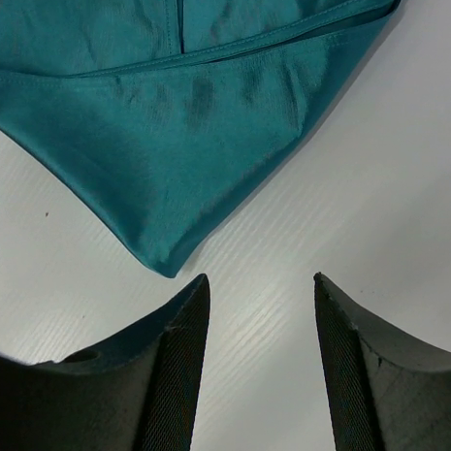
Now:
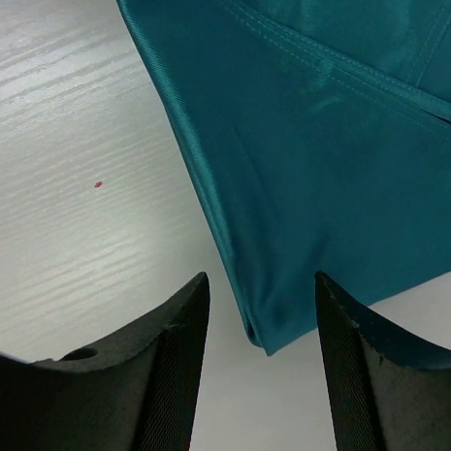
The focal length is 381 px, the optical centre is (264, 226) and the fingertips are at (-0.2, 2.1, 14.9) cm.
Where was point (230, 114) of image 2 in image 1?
[68, 140]
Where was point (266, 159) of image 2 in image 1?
[102, 154]
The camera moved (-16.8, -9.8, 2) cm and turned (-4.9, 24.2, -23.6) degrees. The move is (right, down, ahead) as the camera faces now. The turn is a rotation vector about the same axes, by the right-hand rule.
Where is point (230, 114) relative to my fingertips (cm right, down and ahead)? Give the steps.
In image 1: (68, 140)
Lens distortion: small
Corrected for the turn = (68, 140) rotated by (4.9, -24.2, 23.6) degrees = (-128, -81)
Disparity in x = -128 - 230 = -358 px
Pixels from centre = -128 - 264 = -392 px
Depth = (focal length * move right - pixels from centre * move ahead) / disparity = (381 * (-16.8) - (-392) * 2) / (-358) = (-6400.8 - (-784)) / (-358) = -5616.8 / (-358) = 15.7 cm
Right of the camera = (x - centre x) * depth / focal length = (230 - 264) * 15.7 / 381 = -1.4 cm
Down from the camera = (y - centre y) * depth / focal length = (114 - 226) * 15.7 / 381 = -4.6 cm
Offset = (right, down, depth) - fingertips = (-1.4, -4.6, 15.7) - (-0.2, 2.1, 14.9) = (-1.2, -6.7, 0.8) cm
Is that point where the fingertips would close? no
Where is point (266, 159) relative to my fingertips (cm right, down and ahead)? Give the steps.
In image 1: (102, 154)
Lens distortion: small
Corrected for the turn = (102, 154) rotated by (4.9, -24.2, 23.6) degrees = (-77, -31)
Disparity in x = -77 - 266 = -343 px
Pixels from centre = -77 - 264 = -341 px
Depth = (focal length * move right - pixels from centre * move ahead) / disparity = (381 * (-16.8) - (-341) * 2) / (-343) = (-6400.8 - (-682)) / (-343) = -5718.8 / (-343) = 16.7 cm
Right of the camera = (x - centre x) * depth / focal length = (266 - 264) * 16.7 / 381 = 0.1 cm
Down from the camera = (y - centre y) * depth / focal length = (159 - 226) * 16.7 / 381 = -2.9 cm
Offset = (right, down, depth) - fingertips = (0.1, -2.9, 16.7) - (-0.2, 2.1, 14.9) = (0.3, -5.0, 1.8) cm
Is that point where the fingertips would close? no
